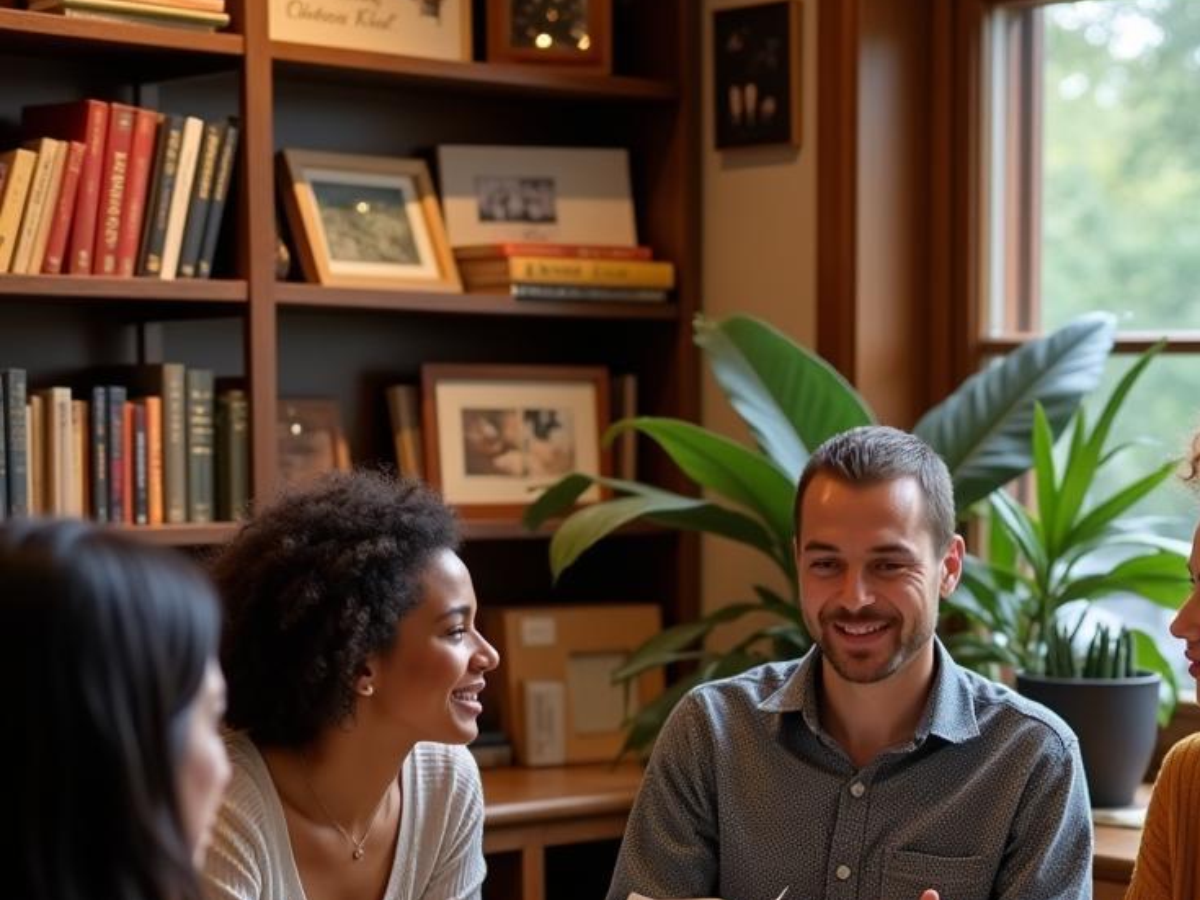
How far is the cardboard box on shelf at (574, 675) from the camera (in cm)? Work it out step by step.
Edge pixels: (494, 689), (660, 689)
Actual size ~ 29.1 cm
Size in the image = 660 - 494 = 166 px
Focal length ~ 2460 px
Distance = focal length * actual size / size in the image = 2460 * 29.1 / 166 = 431.2 cm
